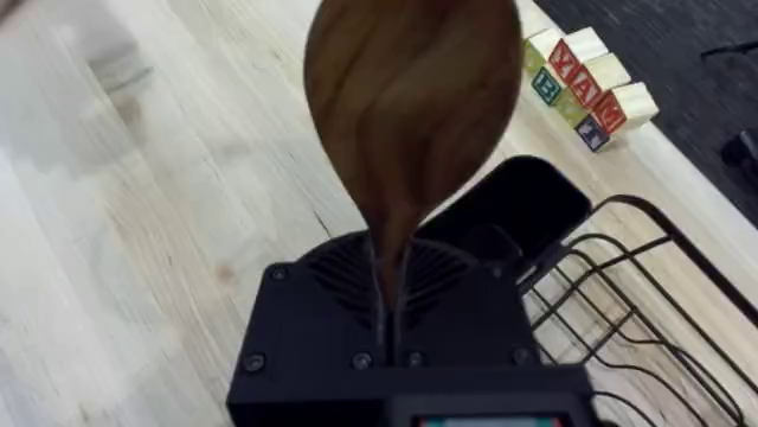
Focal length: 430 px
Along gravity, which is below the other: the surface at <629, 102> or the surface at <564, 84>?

the surface at <564, 84>

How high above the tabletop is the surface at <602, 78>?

approximately 5.9 centimetres

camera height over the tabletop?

approximately 34.6 centimetres

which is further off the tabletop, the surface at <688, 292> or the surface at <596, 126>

the surface at <596, 126>

